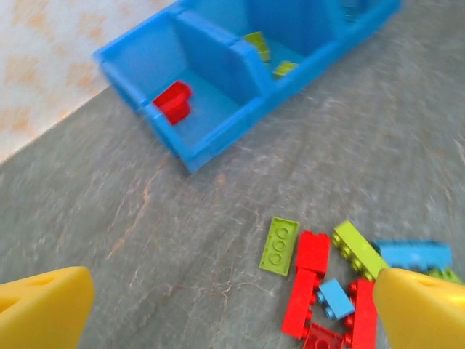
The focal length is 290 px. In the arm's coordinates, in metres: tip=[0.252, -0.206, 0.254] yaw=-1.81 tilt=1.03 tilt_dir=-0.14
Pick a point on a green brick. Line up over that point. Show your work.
Green brick: at (283, 232)
Spot straight below the gripper: (274, 334)
Offset right in the image ≈ 0.020 m
Offset up in the image ≈ 0.107 m
Image right, in the arm's axes = (cos(yaw), sin(yaw)) = (cos(-1.81), sin(-1.81)) = (-0.237, -0.972)
Image up, in the arm's axes = (-sin(yaw), cos(yaw)) = (0.972, -0.237)
Move = offset right × image right + offset up × image up = 0.020 × (-0.237, -0.972) + 0.107 × (0.972, -0.237) = (0.099, -0.045) m
Goal = tip + move = (0.252, -0.206) + (0.099, -0.045) = (0.351, -0.251) m
Distance to move = √(0.099² + (-0.045)²) = 0.109 m
Already lined up (within 0.02 m)? 0.109 ≥ 0.02, so no
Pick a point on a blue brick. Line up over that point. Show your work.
Blue brick: at (331, 296)
Spot straight below the gripper: (274, 334)
Offset right in the image ≈ 0.060 m
Offset up in the image ≈ 0.030 m
Image right, in the arm's axes = (cos(yaw), sin(yaw)) = (cos(-1.81), sin(-1.81)) = (-0.237, -0.972)
Image up, in the arm's axes = (-sin(yaw), cos(yaw)) = (0.972, -0.237)
Move = offset right × image right + offset up × image up = 0.060 × (-0.237, -0.972) + 0.030 × (0.972, -0.237) = (0.015, -0.065) m
Goal = tip + move = (0.252, -0.206) + (0.015, -0.065) = (0.267, -0.271) m
Distance to move = √(0.015² + (-0.065)²) = 0.067 m
Already lined up (within 0.02 m)? 0.067 ≥ 0.02, so no
